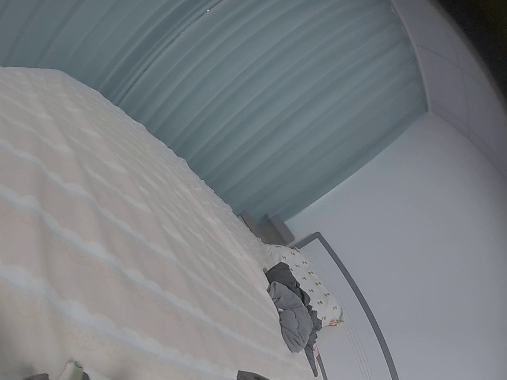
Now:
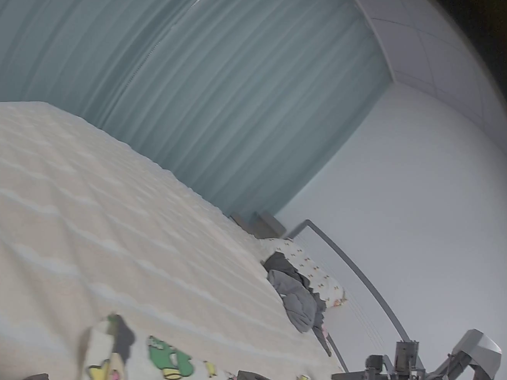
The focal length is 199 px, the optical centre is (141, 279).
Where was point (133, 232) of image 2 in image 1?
[127, 232]
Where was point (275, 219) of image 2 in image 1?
[285, 226]
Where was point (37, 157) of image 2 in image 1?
[31, 132]
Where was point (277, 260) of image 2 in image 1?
[280, 271]
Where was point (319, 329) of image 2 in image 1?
[311, 348]
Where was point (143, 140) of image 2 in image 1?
[162, 121]
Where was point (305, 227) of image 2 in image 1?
[313, 239]
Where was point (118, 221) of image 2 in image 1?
[112, 218]
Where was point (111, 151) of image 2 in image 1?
[123, 130]
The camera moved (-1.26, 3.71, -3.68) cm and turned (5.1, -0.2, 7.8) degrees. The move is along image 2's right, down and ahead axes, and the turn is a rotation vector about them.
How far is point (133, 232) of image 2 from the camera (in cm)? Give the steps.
Match in image 1: (127, 232)
Lens distortion: small
Corrected for the turn = (127, 232) rotated by (-5.1, 0.2, -7.8) degrees = (123, 253)
Shift in y = 253 - 232 = 21 px
Pixels from centre = 253 - 279 = -26 px
Depth = (focal length · move down - pixels from centre · move ahead) / shift = (199 · 3.71 - (-26) · (-3.68)) / 21 = (738.29 - 95.68) / 21 = 642.61 / 21 = 30.6 cm
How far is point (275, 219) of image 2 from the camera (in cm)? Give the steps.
Match in image 1: (285, 226)
Lens distortion: too large to triangulate
Depth by eye ≈ 160.2 cm
